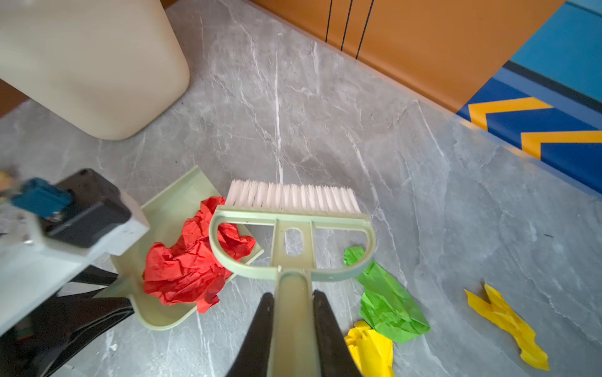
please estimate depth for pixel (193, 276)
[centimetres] 19.0 centimeters
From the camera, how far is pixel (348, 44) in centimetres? 40.7 centimeters
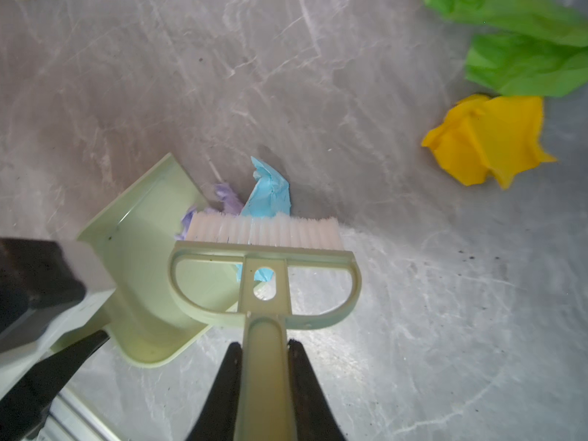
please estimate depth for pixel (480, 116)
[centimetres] 15.8 centimeters
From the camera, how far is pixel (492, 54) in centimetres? 16.4 centimeters
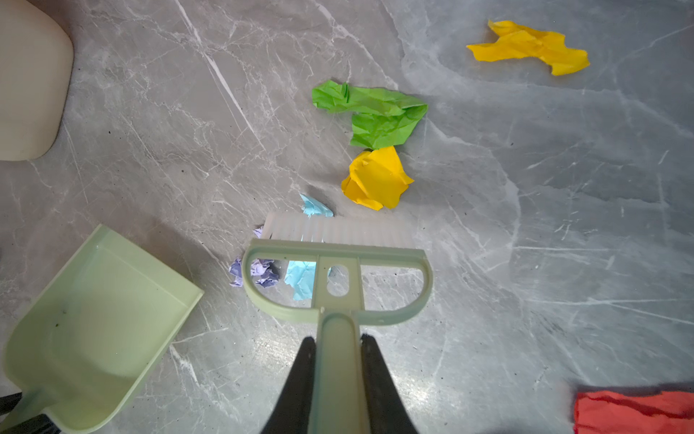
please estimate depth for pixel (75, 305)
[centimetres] 22.5 centimeters
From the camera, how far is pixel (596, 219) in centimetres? 18.7 centimeters
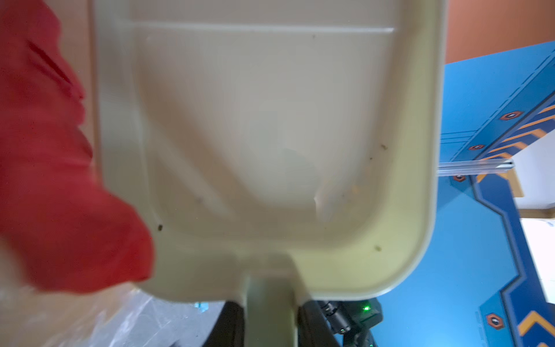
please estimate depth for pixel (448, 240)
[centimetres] 81.8 centimeters
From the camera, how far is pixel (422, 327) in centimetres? 76.4 centimeters
